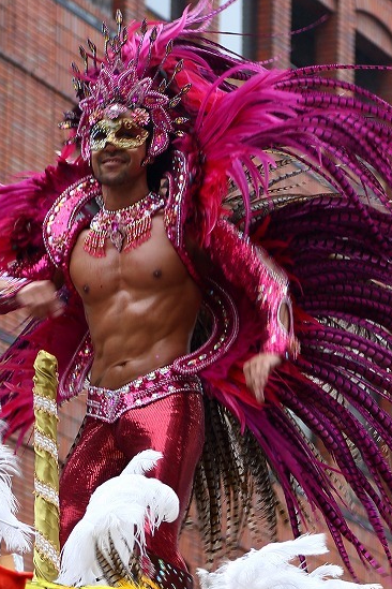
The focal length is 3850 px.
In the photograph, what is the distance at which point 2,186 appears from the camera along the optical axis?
15402 mm

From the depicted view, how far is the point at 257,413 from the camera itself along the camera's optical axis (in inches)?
584

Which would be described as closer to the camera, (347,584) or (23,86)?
(347,584)

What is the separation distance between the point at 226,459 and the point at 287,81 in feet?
4.88

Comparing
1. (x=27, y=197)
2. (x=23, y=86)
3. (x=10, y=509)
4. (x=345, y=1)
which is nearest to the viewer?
(x=10, y=509)

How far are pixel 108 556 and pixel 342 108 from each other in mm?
2857

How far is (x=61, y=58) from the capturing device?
105 feet

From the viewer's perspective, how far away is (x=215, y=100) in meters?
14.8

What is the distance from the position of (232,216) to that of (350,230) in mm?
491

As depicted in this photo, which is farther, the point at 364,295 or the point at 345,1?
the point at 345,1

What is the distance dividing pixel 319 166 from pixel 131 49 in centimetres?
96

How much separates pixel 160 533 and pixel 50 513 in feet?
3.03

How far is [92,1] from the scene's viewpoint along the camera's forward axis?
3331 centimetres

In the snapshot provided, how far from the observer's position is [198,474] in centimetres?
1499

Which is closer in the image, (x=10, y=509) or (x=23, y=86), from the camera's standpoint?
(x=10, y=509)

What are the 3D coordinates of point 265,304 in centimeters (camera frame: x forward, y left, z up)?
(1404, -25, -4)

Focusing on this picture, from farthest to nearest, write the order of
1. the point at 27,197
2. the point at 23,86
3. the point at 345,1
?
the point at 345,1
the point at 23,86
the point at 27,197

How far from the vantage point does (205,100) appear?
48.2 feet

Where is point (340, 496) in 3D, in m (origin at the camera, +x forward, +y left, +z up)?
(15.03, -0.56, -0.79)

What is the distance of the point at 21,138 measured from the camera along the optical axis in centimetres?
3087

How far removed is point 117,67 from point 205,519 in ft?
5.87

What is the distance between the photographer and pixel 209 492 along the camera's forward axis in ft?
49.1

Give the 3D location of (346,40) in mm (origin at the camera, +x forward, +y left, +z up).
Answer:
(38891, -1521, 2566)
